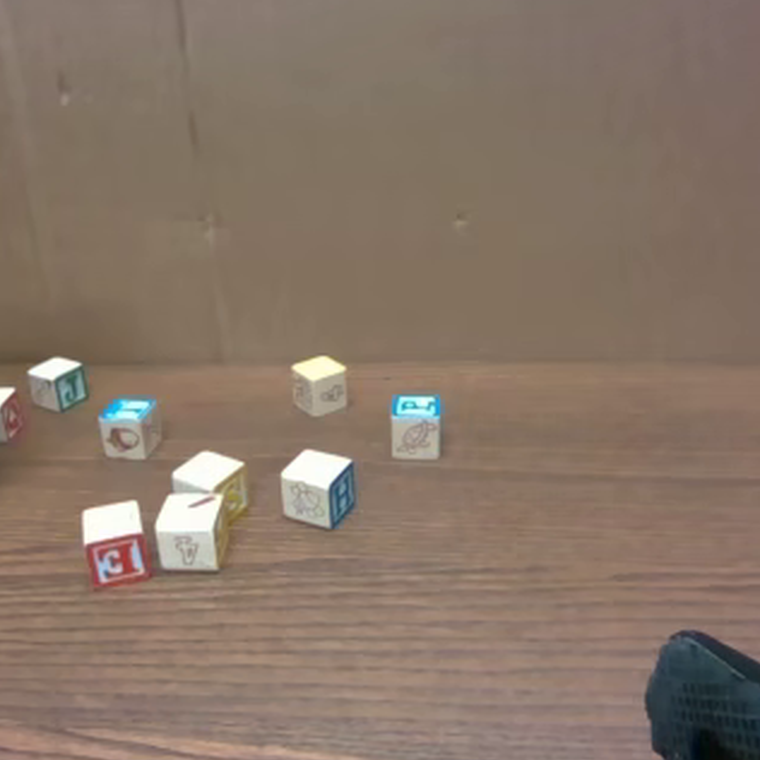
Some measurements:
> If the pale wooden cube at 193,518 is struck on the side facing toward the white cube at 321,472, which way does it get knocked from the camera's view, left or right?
left
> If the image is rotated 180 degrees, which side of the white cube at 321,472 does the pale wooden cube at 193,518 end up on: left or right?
right
